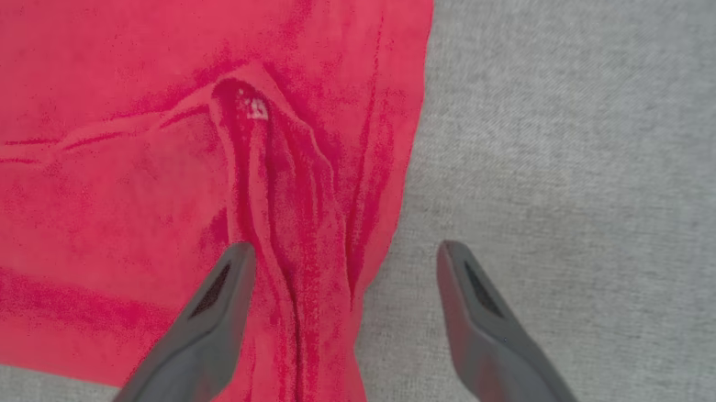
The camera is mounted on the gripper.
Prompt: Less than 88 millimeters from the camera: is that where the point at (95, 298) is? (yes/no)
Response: No

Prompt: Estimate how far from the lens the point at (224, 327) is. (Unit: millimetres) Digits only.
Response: 84

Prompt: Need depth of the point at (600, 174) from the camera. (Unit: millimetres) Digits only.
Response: 156

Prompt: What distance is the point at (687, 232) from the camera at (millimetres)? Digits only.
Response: 156

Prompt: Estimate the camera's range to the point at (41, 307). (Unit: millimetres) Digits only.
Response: 155

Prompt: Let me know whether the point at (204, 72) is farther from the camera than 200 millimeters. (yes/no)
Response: No

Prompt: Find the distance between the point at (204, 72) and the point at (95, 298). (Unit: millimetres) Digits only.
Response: 87

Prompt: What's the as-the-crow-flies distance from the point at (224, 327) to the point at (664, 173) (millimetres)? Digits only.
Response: 150

